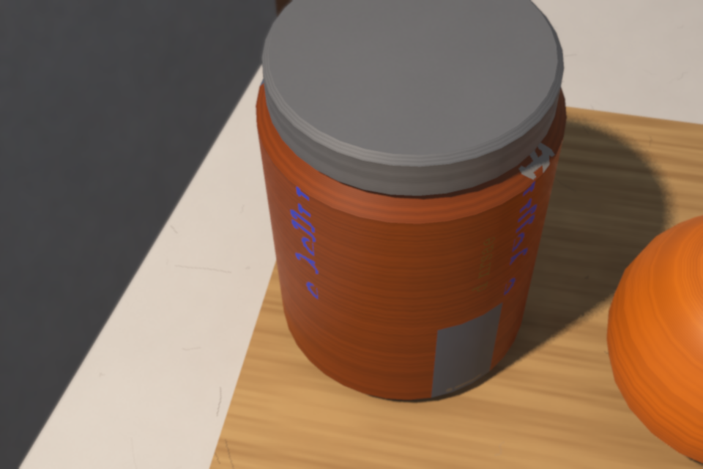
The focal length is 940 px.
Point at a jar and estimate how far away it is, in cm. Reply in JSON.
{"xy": [408, 182], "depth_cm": 23.3}
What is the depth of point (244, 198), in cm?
37.9
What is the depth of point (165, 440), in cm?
31.6
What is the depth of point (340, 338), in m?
0.296
